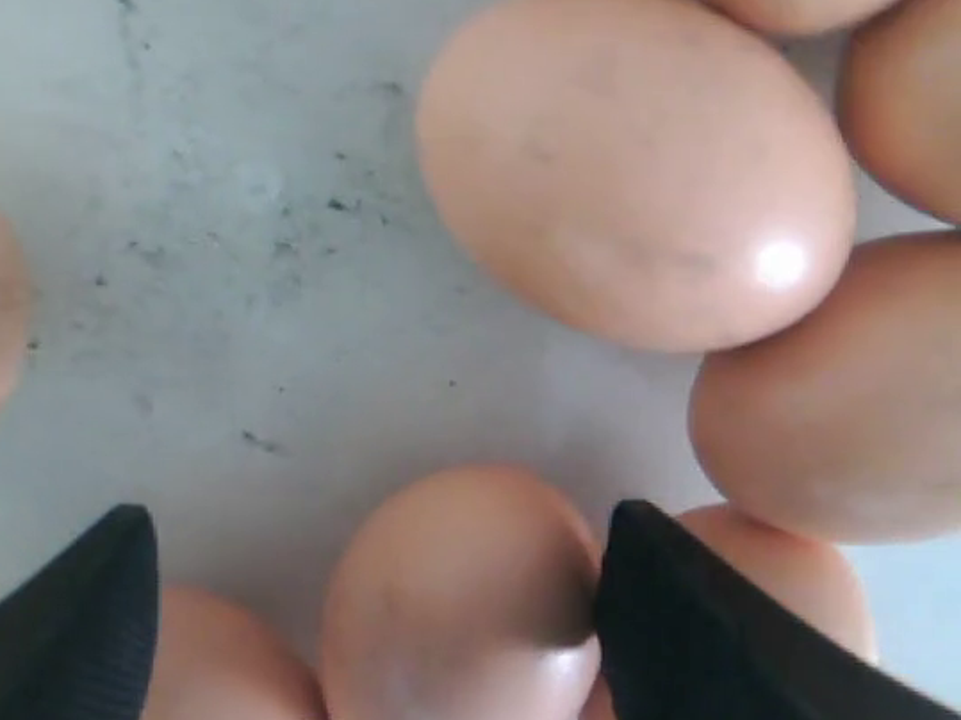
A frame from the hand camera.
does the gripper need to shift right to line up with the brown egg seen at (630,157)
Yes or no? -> yes
